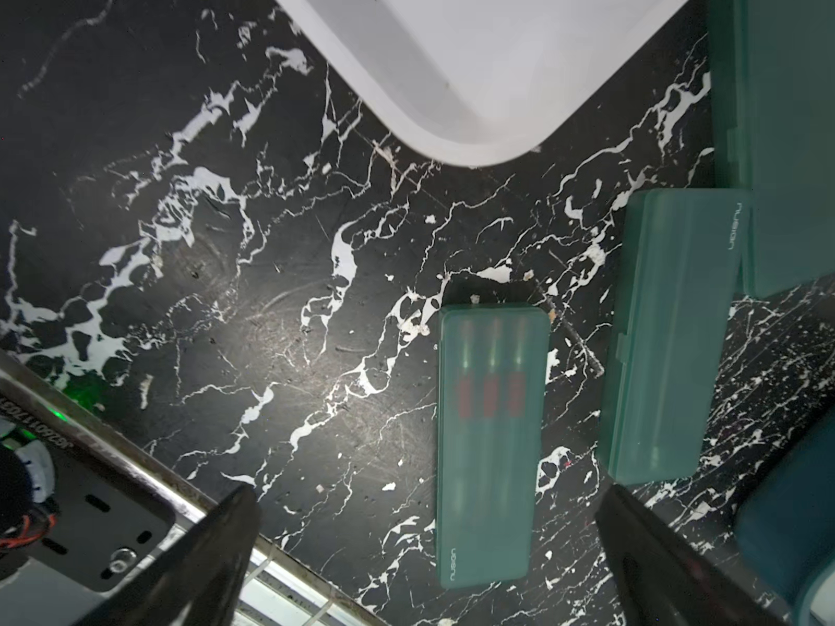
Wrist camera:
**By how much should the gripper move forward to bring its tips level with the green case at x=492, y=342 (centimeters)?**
Projected onto the approach axis, the distance from the fingertips to the green case at x=492, y=342 comes to 11.9 centimeters.

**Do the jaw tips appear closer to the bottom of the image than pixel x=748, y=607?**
No.

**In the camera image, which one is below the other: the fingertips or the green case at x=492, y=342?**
In the camera image, the fingertips are below the green case at x=492, y=342.

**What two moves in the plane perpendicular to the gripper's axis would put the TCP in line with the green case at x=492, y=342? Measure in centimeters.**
To line the gripper up with the green case at x=492, y=342 in its own frame, it should move 3.8 centimeters to the right and 2.8 centimeters down.

